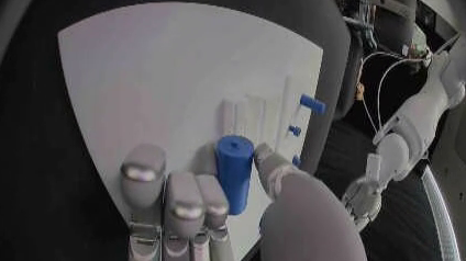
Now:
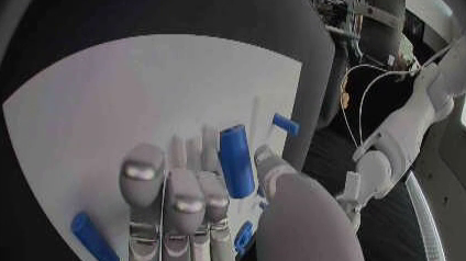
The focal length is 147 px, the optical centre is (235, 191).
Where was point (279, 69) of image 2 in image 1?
[305, 52]
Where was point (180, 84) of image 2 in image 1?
[229, 51]
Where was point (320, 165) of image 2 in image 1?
[335, 156]
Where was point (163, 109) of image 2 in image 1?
[214, 70]
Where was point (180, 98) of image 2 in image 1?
[229, 63]
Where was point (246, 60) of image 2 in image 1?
[280, 40]
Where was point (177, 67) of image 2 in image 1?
[227, 35]
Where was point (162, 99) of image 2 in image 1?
[214, 61]
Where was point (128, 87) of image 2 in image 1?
[186, 43]
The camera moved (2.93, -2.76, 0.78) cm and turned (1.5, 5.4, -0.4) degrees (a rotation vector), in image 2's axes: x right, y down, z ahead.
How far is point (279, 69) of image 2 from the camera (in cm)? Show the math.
In image 1: (305, 52)
Lens distortion: too large to triangulate
Depth by eye ≈ 19.1 cm
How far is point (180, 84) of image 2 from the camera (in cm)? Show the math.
In image 1: (229, 51)
Lens distortion: too large to triangulate
Depth by eye ≈ 10.1 cm
